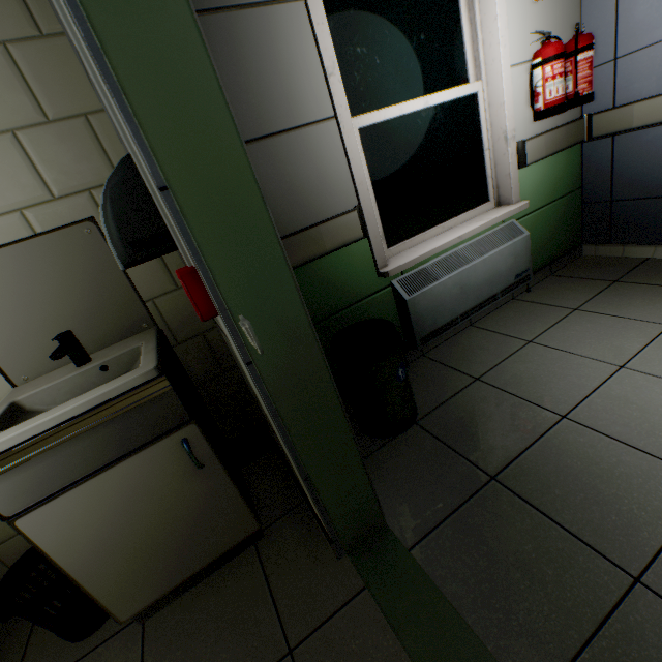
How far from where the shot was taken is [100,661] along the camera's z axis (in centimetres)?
127

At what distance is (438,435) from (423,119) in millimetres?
1952

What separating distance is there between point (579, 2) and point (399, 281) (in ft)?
7.86

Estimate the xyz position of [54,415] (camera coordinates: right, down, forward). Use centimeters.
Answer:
(-82, 25, 98)

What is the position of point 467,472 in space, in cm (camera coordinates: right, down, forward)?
(61, 64, 150)

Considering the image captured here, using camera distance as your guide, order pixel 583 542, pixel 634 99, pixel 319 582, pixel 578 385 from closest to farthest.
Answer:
pixel 583 542 → pixel 319 582 → pixel 578 385 → pixel 634 99

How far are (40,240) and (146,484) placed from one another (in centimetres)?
105

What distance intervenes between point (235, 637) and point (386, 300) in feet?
5.88

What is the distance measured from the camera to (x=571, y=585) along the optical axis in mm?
1040

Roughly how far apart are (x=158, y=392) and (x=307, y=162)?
1347mm

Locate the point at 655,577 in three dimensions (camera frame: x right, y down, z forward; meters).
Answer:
(0.98, 0.74, 1.00)

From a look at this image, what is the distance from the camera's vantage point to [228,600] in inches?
52.2

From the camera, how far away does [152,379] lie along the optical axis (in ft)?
3.50

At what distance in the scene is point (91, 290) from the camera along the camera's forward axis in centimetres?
144

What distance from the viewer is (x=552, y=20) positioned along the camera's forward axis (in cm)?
226

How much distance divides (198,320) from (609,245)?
335 centimetres

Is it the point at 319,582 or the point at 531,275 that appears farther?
the point at 531,275

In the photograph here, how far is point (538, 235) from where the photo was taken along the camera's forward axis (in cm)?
274

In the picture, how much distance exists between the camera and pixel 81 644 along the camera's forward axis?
4.44 ft

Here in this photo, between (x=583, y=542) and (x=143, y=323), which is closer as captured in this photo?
(x=583, y=542)

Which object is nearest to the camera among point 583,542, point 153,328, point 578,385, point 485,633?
point 485,633

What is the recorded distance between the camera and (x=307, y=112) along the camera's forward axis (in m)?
1.68

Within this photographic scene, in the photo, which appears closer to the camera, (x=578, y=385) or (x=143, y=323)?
(x=143, y=323)
